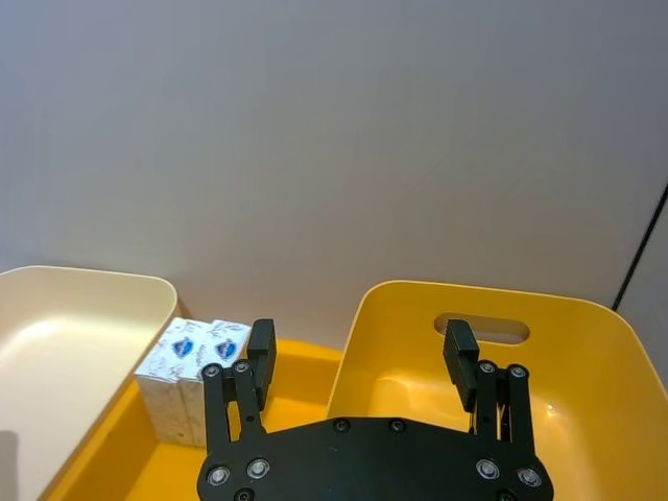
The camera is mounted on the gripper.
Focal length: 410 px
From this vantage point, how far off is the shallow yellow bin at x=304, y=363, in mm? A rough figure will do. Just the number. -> 357
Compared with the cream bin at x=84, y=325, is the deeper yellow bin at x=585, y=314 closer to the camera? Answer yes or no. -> Yes
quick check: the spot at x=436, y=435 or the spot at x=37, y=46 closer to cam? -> spot at x=436, y=435
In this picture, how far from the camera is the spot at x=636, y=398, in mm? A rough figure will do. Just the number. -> 278
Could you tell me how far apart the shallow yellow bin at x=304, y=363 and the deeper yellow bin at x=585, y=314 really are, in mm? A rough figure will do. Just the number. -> 233
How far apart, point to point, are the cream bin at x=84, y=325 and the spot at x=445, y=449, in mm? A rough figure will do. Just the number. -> 503
